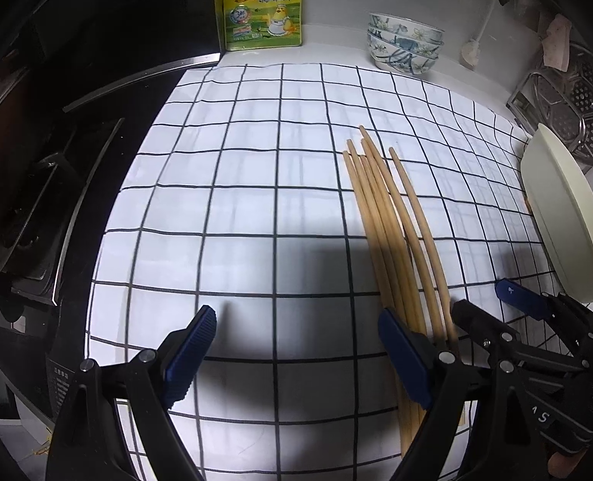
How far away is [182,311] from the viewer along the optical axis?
127mm

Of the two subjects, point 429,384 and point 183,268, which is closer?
point 429,384

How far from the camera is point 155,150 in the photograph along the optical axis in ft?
0.571

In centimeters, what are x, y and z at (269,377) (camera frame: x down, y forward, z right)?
(7.8, 11.7, -1.5)

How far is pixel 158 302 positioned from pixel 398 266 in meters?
0.160

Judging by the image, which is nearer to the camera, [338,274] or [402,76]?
[338,274]

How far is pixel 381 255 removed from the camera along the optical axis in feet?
0.498

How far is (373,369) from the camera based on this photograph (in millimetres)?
122

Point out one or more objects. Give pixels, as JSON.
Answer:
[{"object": "yellow-green seasoning pouch", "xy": [263, 17]}]

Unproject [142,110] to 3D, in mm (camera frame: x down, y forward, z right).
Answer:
(-168, 219, -197)

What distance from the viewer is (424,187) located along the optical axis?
7.14 inches

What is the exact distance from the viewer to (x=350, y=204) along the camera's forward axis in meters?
0.168

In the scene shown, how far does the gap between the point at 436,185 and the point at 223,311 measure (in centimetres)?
20.4

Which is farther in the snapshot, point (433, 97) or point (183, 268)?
point (433, 97)

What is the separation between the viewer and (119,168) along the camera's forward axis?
0.178 metres

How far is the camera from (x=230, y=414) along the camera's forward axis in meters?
0.105

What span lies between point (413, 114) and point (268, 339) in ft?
0.915

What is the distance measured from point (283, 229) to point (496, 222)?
216 millimetres
